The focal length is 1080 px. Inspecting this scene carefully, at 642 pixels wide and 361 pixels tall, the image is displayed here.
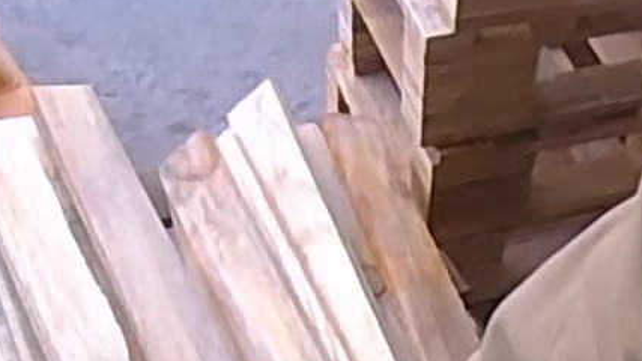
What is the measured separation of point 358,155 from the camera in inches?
42.03

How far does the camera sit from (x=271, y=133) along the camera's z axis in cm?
103.9

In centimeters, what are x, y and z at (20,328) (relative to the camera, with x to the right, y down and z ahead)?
(-24.0, 11.9, 90.4)

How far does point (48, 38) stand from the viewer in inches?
59.21

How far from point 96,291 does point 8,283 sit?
0.07 m

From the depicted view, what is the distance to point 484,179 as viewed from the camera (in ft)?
3.52

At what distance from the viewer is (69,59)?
149.0cm

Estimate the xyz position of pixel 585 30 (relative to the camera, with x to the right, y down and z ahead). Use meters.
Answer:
(0.246, -0.140, 0.983)

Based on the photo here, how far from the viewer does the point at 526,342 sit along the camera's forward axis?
346 millimetres

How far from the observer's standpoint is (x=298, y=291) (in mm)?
925

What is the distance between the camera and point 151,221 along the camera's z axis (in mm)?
996

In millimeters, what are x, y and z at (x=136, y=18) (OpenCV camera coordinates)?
(-256, -227, 1554)

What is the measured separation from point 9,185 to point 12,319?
0.14 meters

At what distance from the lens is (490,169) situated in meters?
1.07

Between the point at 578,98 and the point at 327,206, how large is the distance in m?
0.29

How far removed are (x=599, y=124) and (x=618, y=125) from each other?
24 mm

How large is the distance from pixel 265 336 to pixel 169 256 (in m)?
0.12

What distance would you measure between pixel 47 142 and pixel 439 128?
1.235ft
